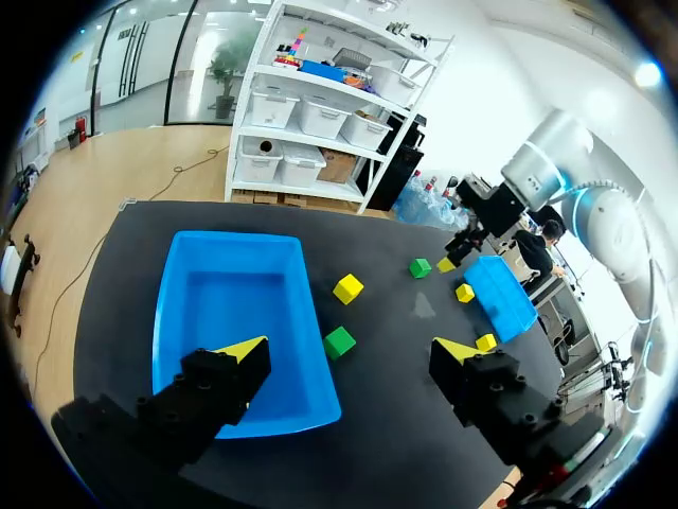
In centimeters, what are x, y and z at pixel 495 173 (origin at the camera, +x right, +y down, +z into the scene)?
(211.8, -124.7, 256.3)

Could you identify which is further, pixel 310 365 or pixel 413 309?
pixel 413 309

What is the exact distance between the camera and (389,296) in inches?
15.41

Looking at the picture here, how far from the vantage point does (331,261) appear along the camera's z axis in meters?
0.392

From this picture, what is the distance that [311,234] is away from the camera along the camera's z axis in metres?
0.418

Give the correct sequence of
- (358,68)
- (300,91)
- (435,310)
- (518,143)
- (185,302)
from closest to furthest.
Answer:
(185,302)
(435,310)
(358,68)
(300,91)
(518,143)

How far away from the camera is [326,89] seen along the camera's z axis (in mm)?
1381

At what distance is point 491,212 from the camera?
304 mm

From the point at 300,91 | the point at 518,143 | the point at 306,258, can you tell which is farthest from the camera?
the point at 518,143

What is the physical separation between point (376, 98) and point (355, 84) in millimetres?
179

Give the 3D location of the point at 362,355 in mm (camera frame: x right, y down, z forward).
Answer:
(19, 136, 293)

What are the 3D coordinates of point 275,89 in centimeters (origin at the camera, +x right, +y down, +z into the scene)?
(-52.5, -121.1, 119.0)

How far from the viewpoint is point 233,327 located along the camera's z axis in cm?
24.5

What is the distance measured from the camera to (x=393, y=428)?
22.9cm

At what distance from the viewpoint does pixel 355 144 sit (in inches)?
56.61

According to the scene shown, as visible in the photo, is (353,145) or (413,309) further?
(353,145)

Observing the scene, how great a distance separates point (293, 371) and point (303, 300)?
9.2 cm

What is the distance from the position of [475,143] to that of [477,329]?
266.3 cm

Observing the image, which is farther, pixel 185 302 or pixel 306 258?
pixel 306 258

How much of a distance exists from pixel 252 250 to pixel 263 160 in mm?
1268

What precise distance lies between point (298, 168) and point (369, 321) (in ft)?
4.487

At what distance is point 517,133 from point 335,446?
3.609m

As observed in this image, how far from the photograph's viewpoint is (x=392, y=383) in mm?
278
